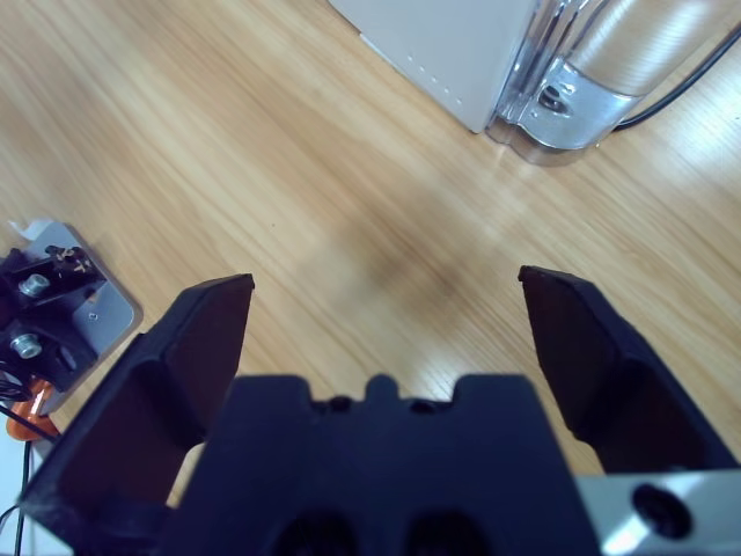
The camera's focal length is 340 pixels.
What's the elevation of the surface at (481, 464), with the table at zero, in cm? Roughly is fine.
19

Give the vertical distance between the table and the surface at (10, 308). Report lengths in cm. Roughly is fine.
4

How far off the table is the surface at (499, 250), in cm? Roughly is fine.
0

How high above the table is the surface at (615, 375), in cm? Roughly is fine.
16

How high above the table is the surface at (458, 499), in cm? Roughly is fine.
20

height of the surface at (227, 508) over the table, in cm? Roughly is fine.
20

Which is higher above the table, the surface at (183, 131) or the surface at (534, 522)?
surface at (534, 522)

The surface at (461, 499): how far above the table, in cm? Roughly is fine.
20

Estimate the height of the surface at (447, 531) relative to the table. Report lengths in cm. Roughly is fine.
20

